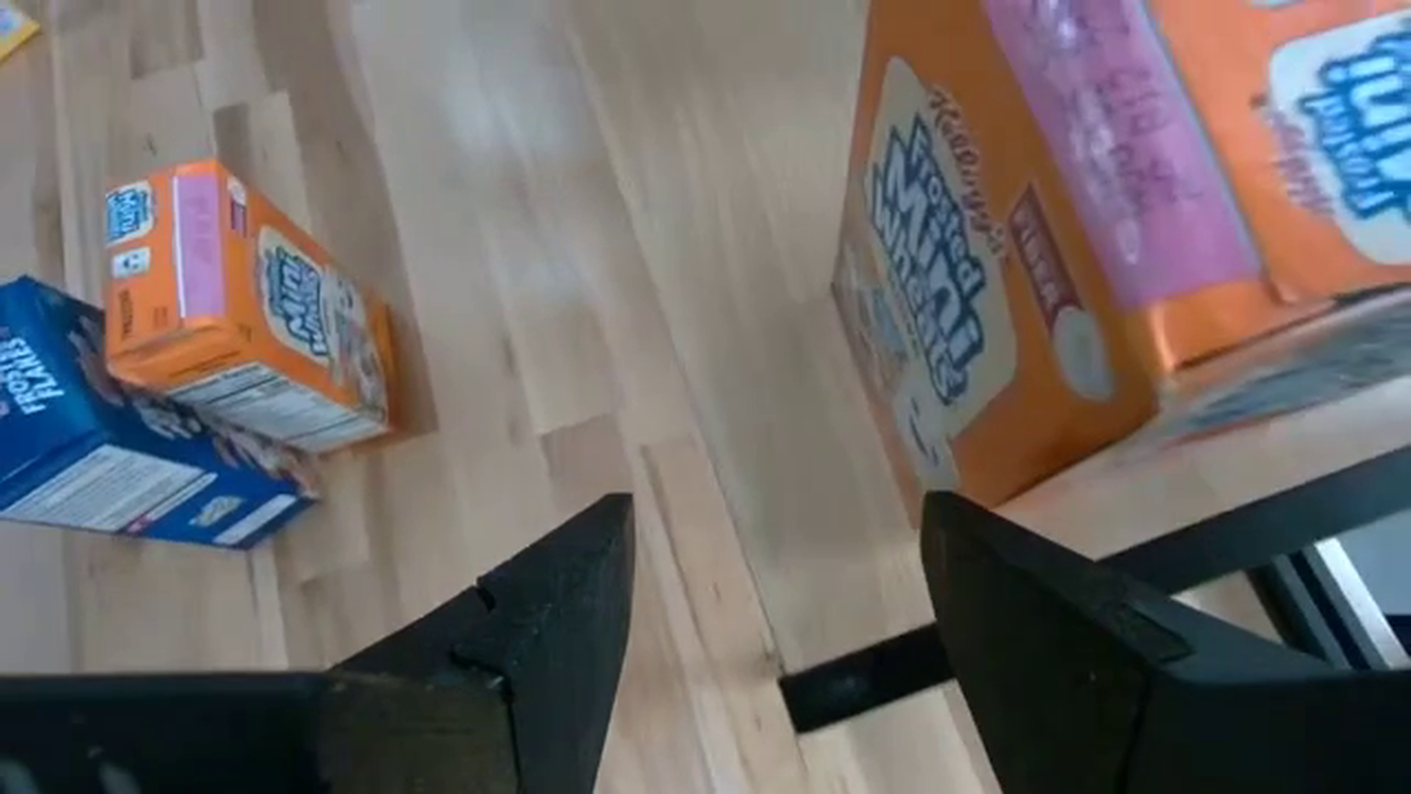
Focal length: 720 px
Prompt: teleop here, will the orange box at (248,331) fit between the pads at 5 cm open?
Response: no

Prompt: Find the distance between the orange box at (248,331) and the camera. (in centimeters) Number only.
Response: 23.9

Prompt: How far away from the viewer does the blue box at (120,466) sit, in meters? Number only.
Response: 0.234

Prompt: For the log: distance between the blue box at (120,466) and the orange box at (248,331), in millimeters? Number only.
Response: 60

